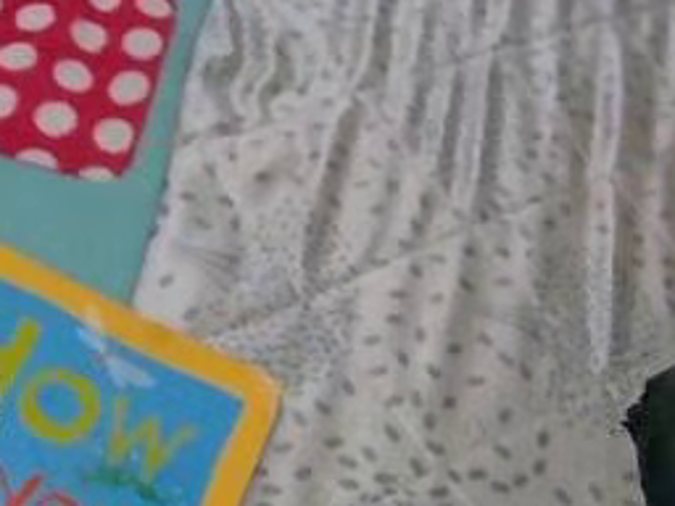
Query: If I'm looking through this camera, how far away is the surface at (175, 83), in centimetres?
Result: 53.4 centimetres
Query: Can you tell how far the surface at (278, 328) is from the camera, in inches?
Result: 18.6 inches
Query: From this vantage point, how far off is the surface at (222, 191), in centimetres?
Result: 50.9 centimetres
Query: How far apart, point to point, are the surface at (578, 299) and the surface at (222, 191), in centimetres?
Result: 18.1 centimetres
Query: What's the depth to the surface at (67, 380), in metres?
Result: 0.413 metres
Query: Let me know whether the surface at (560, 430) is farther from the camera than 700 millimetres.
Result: no
